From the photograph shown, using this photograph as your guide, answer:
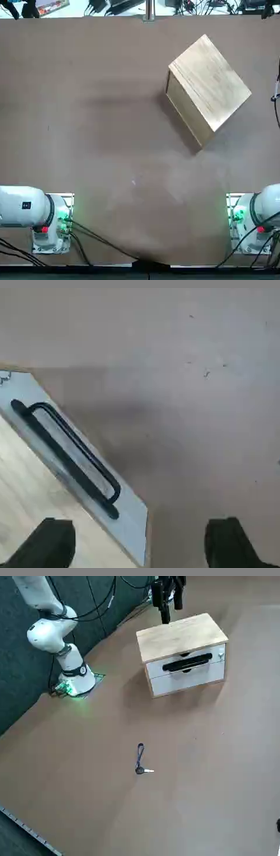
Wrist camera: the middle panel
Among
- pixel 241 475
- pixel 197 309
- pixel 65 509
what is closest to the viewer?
pixel 65 509

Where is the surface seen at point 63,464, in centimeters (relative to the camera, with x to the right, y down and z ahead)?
(-9.7, 4.7, 40.3)

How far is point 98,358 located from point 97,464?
0.220 m

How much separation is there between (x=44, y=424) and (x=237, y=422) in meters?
0.327

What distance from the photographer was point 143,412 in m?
0.560

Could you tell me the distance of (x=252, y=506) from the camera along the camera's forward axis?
569 mm

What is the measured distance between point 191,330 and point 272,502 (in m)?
0.349

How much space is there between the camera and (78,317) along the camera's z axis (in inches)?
21.47

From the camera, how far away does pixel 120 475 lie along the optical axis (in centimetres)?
57.6

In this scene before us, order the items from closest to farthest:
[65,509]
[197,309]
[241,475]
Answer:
1. [65,509]
2. [197,309]
3. [241,475]

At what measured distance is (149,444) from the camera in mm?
567

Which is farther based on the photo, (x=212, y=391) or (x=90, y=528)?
(x=212, y=391)

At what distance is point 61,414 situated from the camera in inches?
21.50

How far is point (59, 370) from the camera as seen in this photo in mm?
561

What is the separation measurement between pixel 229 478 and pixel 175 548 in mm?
170

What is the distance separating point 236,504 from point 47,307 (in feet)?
1.612

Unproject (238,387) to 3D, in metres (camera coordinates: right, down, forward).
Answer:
(0.174, -0.071, 0.541)

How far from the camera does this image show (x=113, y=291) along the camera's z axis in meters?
0.534

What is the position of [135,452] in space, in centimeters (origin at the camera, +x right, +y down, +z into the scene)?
(-0.8, 4.4, 57.1)

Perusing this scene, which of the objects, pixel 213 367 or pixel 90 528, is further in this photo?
pixel 213 367

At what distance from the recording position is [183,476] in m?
0.571

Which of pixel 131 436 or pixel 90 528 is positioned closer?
pixel 90 528

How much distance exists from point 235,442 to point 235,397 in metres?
0.082
